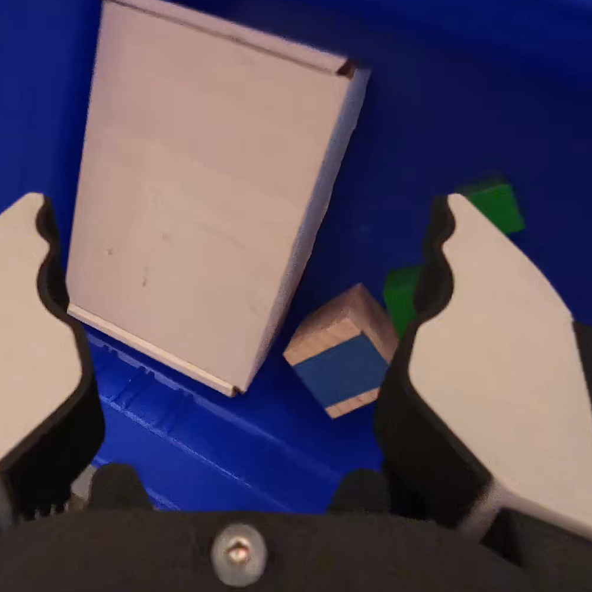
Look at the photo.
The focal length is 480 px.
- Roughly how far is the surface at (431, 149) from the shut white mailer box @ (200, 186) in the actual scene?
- ~10.4 centimeters
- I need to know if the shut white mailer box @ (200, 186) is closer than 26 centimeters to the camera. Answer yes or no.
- yes
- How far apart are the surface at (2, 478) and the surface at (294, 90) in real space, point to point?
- ~14.6 centimeters
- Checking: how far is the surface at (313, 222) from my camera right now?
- ~21.0 centimeters
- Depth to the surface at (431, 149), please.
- ~21.1 centimeters
